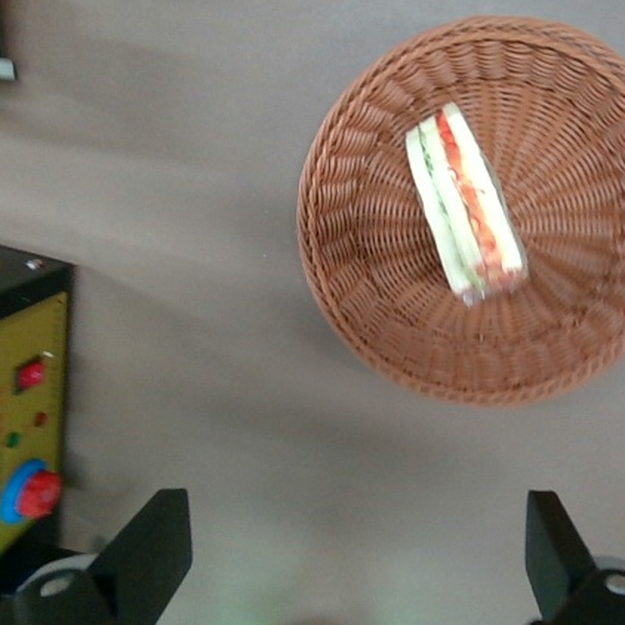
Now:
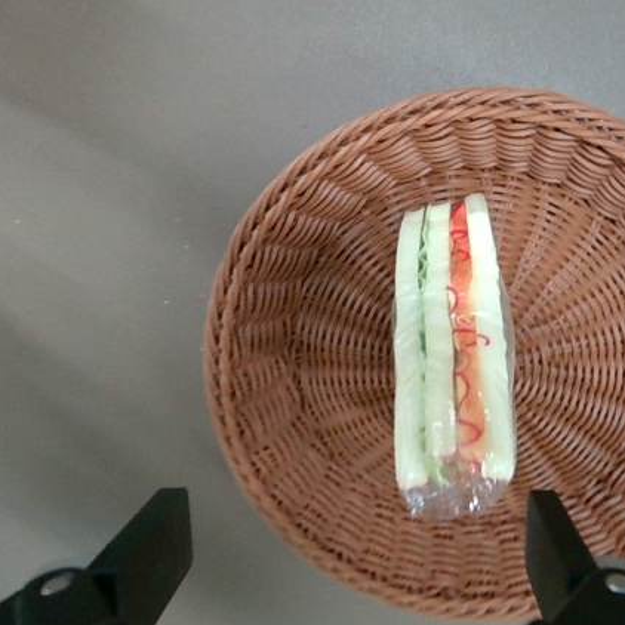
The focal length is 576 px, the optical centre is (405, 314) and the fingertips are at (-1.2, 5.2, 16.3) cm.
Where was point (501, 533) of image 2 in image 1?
[546, 340]
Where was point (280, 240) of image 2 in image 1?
[330, 180]
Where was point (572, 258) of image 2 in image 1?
[530, 125]
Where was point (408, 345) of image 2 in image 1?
[434, 212]
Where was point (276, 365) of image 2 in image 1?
[353, 270]
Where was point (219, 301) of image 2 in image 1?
[304, 232]
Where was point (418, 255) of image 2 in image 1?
[423, 156]
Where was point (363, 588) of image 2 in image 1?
[461, 400]
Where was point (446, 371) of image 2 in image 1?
[462, 217]
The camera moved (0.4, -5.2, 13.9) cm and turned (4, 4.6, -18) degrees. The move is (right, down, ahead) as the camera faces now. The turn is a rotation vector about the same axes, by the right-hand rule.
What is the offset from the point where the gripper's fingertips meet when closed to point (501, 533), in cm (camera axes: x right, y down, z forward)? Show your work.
Match in image 1: (546, 340)
Lens distortion: small
Without the rotation = (546, 340) rotated by (-4, -4.6, 18) degrees = (479, 414)
Shift in y = 414 - 533 = -119 px
Pixels from centre = 414 - 314 = 100 px
Depth = (focal length · move down - pixels from centre · move ahead) / shift = (576 · (-5.2) - 100 · 13.9) / (-119) = (-2995.2 - 1390) / (-119) = -4385.2 / (-119) = 36.9 cm
Right of the camera = (x - centre x) · depth / focal length = (501 - 405) · 36.9 / 576 = 6.1 cm
Down from the camera = (y - centre y) · depth / focal length = (533 - 314) · 36.9 / 576 = 14.0 cm
From the fingertips = (right, down, depth) - fingertips = (6.1, 14.0, 36.9) - (-1.2, 5.2, 16.3) = (7.3, 8.8, 20.6) cm
Between the fingers? no
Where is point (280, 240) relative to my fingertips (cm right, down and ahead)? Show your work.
Match in image 1: (330, 180)
Lens distortion: small
Without the rotation = (330, 180) rotated by (-4, -4.6, 18) degrees = (324, 196)
Shift in x = 324 - 280 = 44 px
Pixels from centre = 324 - 405 = -81 px
Depth = (focal length · move right - pixels from centre · move ahead) / shift = (576 · 0.4 - (-81) · 13.9) / 44 = (230.4 - (-1125.9)) / 44 = 1356.3 / 44 = 30.8 cm
Right of the camera = (x - centre x) · depth / focal length = (280 - 405) · 30.8 / 576 = -6.7 cm
Down from the camera = (y - centre y) · depth / focal length = (240 - 314) · 30.8 / 576 = -4.0 cm
From the fingertips = (right, down, depth) - fingertips = (-6.7, -4.0, 30.8) - (-1.2, 5.2, 16.3) = (-5.5, -9.2, 14.5) cm
Between the fingers? no
